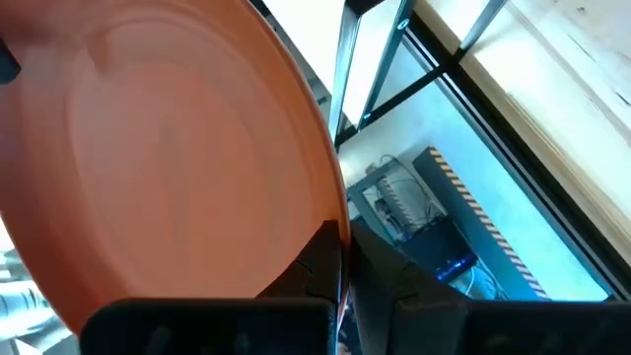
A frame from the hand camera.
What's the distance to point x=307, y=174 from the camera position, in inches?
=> 4.5 inches.
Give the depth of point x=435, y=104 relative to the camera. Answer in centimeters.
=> 200.6 centimeters.
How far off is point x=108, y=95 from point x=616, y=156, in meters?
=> 0.365 meters.
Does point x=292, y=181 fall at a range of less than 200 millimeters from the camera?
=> Yes.
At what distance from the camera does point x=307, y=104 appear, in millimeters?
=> 95 millimeters.
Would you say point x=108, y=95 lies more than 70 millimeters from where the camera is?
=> Yes.
